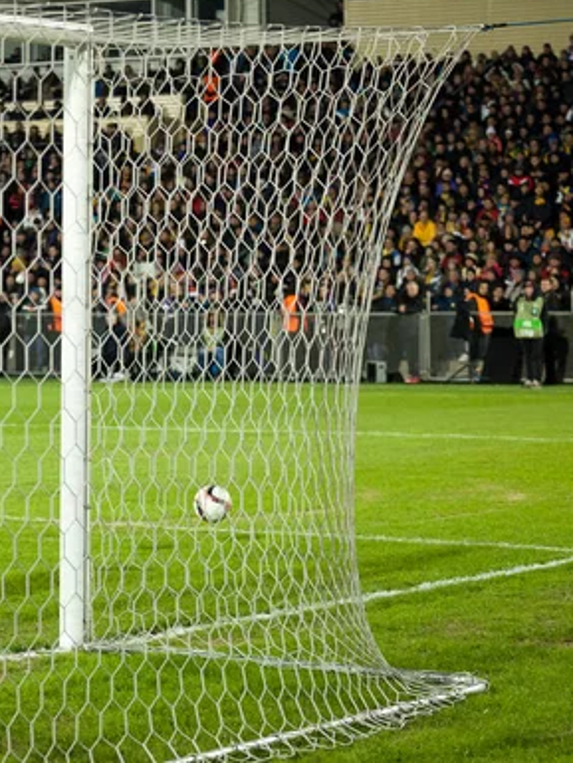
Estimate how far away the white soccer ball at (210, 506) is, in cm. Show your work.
Endpoints: (193, 503), (232, 503)
Actual size ≈ 22.3 cm
Size in pixels = 232 - 193 = 39 px
Focal length ≈ 3460 px
Distance = focal length × actual size / size in pixels = 3460 × 22.3 / 39 = 1978.4 cm
